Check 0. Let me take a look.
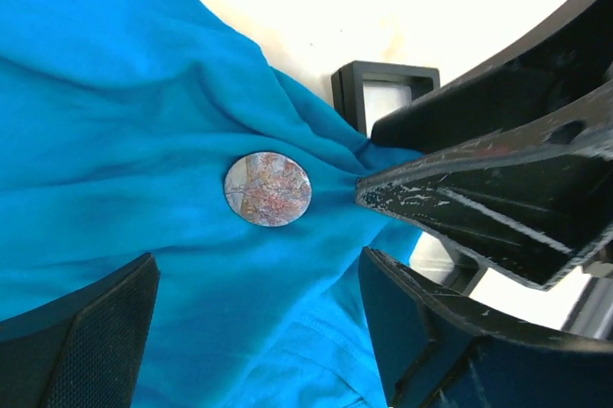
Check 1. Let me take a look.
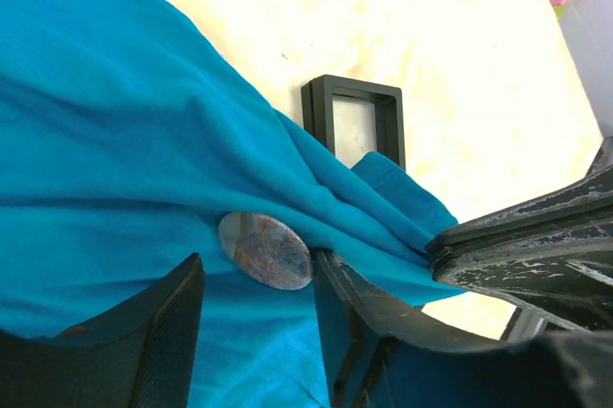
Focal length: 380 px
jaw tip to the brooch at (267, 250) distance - 0.6 cm
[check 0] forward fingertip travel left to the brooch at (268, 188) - 4.9 cm
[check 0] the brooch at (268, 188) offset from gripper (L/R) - right by 0.3 cm
